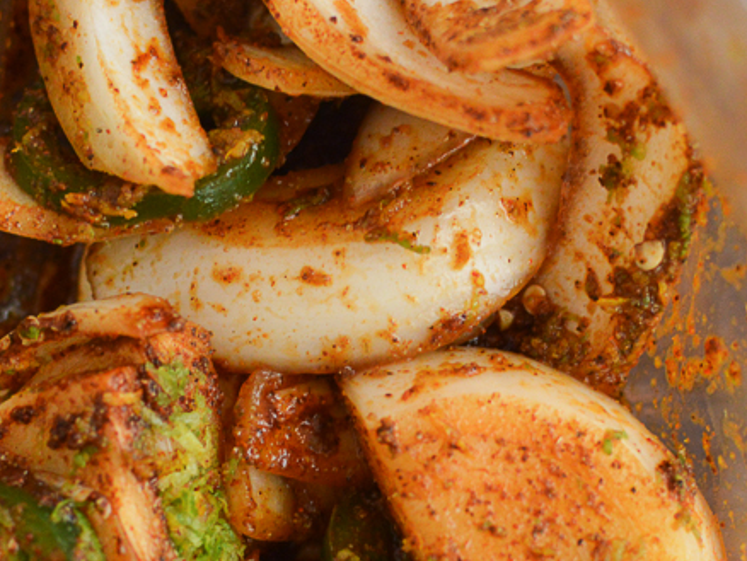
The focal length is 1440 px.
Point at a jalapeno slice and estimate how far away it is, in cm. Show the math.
Position in the image: (145, 203)
Opposite edges: (12, 173), (278, 142)
Span in pixels = √((278 − 12)² + (173 − 142)²) = 268 px
Real span ≈ 3.0 cm
Depth = focal length × real span ÷ span in pixels = 1440 × 3.0 ÷ 268 = 16.1 cm
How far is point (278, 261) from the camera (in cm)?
16.2
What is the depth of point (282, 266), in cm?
16.2
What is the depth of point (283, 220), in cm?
16.5
